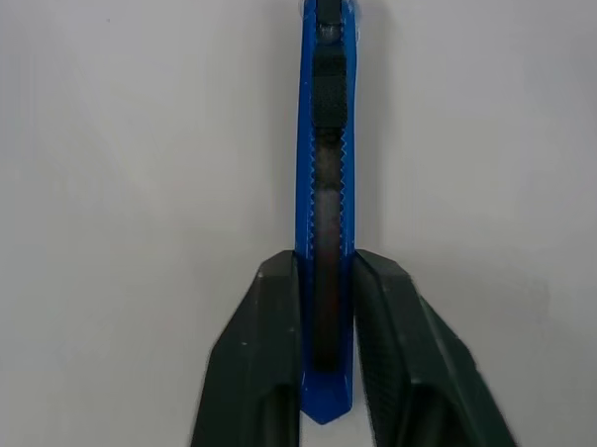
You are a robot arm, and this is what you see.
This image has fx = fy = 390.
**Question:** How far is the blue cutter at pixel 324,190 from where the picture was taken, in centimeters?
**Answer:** 9.5 cm

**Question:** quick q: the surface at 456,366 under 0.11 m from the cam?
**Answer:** yes

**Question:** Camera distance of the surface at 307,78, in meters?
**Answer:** 0.098 m

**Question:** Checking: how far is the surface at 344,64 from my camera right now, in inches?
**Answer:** 3.8 in

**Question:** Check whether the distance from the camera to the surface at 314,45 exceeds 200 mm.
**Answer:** no

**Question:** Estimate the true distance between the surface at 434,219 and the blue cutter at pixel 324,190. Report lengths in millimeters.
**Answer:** 31 mm

